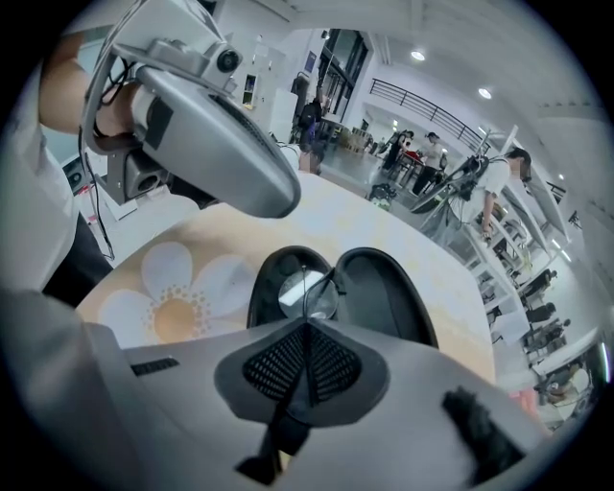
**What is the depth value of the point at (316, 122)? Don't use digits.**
Two hundred fifty-seven centimetres.

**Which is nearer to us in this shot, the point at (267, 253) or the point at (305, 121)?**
The point at (267, 253).

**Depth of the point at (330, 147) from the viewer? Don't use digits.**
Three hundred seventy-two centimetres.

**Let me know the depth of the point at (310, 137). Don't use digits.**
Two hundred seventy centimetres.

